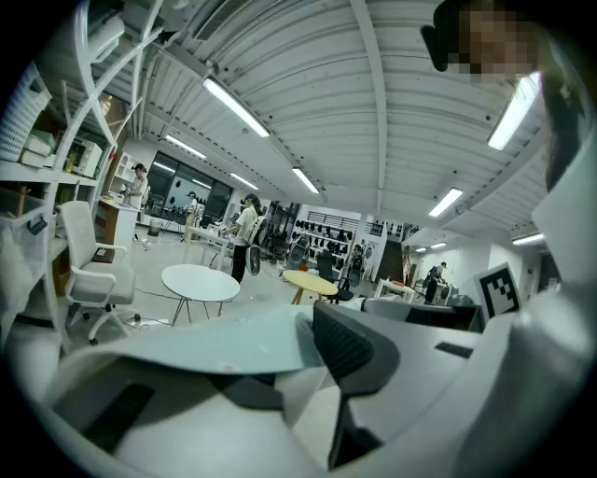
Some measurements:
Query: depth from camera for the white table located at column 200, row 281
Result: 0.75 m
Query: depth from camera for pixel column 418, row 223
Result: 3.52 m
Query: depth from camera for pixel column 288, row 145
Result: 2.59 m
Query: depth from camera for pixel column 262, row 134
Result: 1.90 m
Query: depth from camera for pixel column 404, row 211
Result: 3.66 m
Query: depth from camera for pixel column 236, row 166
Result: 3.85 m
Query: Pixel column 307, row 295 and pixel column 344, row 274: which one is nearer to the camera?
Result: pixel column 307, row 295
